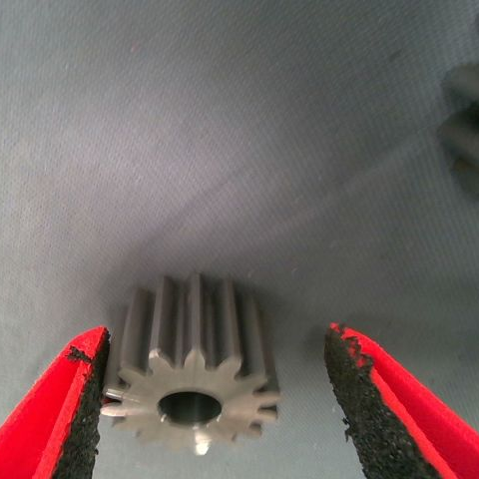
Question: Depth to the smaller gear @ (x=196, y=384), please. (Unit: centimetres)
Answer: Its depth is about 7.8 centimetres.

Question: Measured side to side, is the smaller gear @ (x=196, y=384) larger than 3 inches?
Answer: no

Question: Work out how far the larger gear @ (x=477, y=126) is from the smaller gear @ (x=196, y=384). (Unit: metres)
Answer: Somewhere around 0.074 metres.

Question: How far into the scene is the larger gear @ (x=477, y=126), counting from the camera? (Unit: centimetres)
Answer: Looks like 7.2 centimetres.

